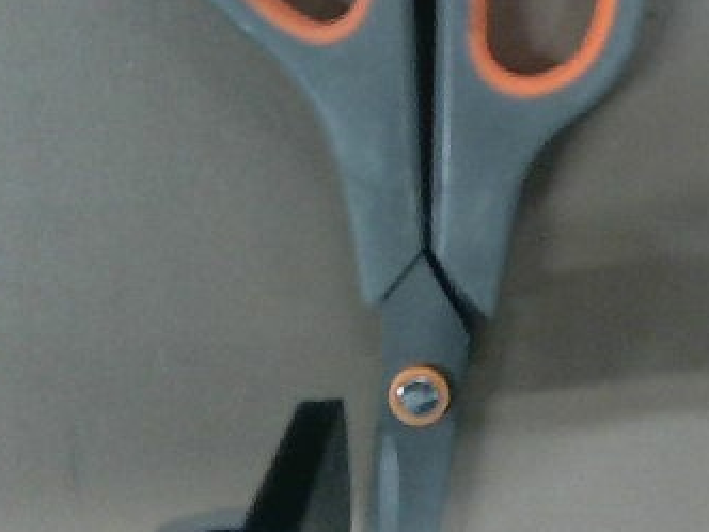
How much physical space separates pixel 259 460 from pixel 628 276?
0.077 metres

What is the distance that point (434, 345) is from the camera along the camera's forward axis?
0.176m

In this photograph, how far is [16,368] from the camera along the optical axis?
7.65 inches

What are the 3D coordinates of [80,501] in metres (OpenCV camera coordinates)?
(-0.051, 0.044, 0.198)

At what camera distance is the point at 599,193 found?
173mm

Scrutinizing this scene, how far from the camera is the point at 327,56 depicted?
0.163 metres

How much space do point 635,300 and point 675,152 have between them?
2.8 cm

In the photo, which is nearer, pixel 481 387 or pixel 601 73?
pixel 601 73

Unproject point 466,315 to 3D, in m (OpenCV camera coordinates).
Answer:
(0.020, 0.009, 0.177)

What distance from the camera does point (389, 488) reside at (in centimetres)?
18.4

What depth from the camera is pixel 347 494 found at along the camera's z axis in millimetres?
146

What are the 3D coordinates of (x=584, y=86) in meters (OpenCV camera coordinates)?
(0.038, -0.030, 0.159)

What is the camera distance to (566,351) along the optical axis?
181 mm

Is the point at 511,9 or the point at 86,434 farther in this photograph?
the point at 86,434

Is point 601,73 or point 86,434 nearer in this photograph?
point 601,73

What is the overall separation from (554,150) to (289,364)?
0.205ft

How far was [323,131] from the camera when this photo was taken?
0.581 feet

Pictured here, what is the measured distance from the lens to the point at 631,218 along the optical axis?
6.83 inches

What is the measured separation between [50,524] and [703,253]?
0.435 ft

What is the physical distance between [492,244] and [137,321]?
0.220 ft

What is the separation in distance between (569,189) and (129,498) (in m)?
0.101
